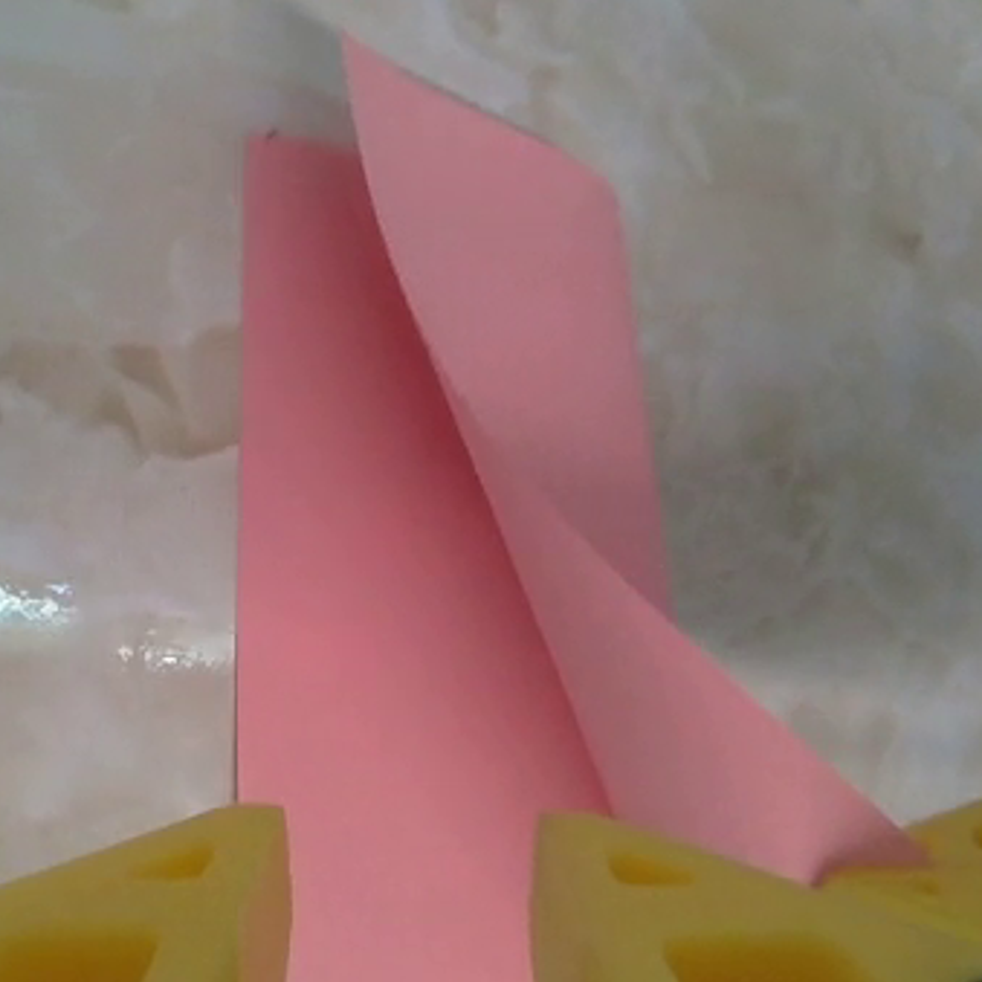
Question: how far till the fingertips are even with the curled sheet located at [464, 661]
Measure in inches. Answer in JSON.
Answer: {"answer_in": 5.1}

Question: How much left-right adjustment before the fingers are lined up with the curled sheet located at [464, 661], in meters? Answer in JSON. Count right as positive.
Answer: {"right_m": 0.011}

